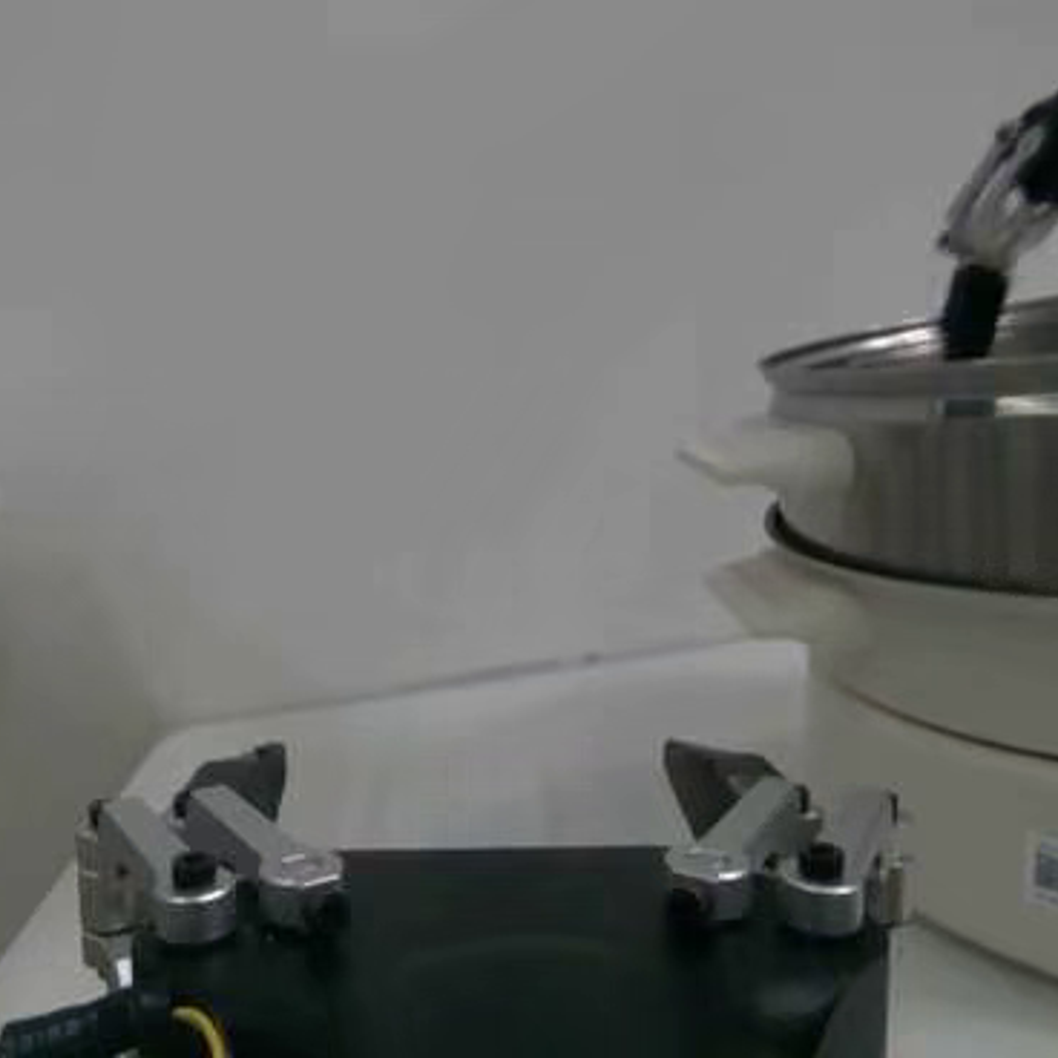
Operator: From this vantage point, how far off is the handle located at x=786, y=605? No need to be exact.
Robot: 35 cm
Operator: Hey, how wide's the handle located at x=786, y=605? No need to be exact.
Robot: 3 cm
